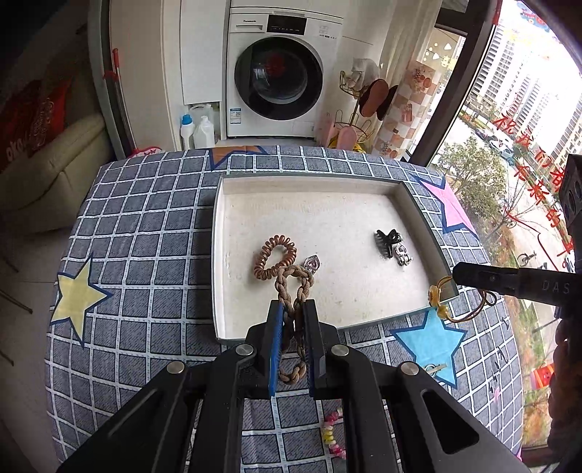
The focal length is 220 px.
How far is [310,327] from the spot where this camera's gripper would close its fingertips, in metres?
0.036

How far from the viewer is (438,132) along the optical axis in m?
0.882

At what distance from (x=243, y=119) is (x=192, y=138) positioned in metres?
0.337

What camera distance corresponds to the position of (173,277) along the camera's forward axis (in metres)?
0.228

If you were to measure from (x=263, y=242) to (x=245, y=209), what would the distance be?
0.058 meters

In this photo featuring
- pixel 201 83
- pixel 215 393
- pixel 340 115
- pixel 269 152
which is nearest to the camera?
pixel 215 393

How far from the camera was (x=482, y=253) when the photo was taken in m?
0.329

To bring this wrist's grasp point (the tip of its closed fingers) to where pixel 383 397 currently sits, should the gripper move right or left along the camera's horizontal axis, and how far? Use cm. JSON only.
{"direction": "right", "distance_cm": 3.2}

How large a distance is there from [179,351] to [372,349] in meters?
0.204

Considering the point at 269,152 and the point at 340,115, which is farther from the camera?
the point at 340,115

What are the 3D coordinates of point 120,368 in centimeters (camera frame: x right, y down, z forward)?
(-18.5, 12.8, 16.0)

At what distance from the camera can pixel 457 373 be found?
0.203 meters

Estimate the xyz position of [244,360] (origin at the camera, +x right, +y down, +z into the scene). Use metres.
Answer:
(-0.017, 0.040, 0.073)

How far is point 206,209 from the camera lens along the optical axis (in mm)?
287

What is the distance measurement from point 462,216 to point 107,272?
2.056ft

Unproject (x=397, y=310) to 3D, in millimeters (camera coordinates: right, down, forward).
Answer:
(125, 74, 242)

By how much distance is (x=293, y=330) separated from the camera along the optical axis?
0.117 m

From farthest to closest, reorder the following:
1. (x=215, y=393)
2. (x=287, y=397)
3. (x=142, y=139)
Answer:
(x=142, y=139) → (x=287, y=397) → (x=215, y=393)

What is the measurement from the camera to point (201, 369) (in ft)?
0.231

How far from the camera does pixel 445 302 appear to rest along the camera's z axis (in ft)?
0.740

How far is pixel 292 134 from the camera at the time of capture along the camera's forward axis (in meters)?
1.347

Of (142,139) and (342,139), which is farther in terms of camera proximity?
(342,139)

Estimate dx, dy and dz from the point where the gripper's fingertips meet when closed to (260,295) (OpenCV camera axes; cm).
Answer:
(-3.4, 1.5, 10.1)

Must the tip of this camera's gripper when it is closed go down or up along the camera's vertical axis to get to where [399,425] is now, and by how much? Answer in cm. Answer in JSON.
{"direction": "down", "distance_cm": 2.1}

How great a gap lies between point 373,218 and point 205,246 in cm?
23.6

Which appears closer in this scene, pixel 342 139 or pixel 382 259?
pixel 382 259

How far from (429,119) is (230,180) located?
118.5 centimetres
